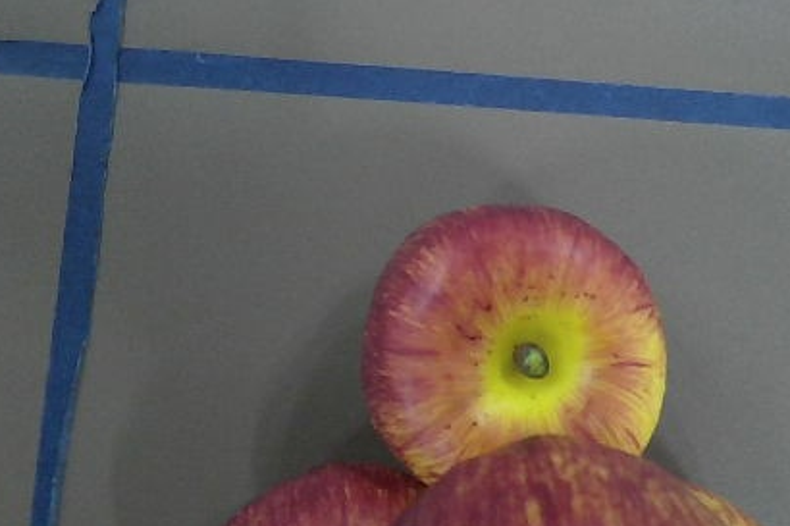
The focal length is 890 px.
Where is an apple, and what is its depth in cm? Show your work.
Location: (511, 328)
Edges: (363, 355), (659, 316)
Span in pixels = √((659 - 363)² + (355 - 316)²) = 299 px
True span ≈ 6.6 cm
Depth = focal length · true span / span in pixels = 890 · 6.6 / 299 = 19.6 cm
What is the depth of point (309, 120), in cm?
24.9
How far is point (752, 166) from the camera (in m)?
0.261
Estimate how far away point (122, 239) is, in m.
0.240
